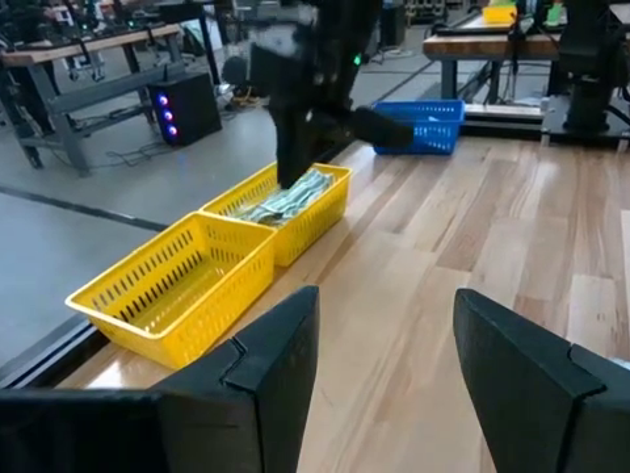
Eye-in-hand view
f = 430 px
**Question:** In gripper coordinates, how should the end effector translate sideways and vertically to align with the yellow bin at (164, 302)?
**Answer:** Left: 196 mm / down: 144 mm.

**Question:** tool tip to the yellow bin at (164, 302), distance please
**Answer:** 365 mm.

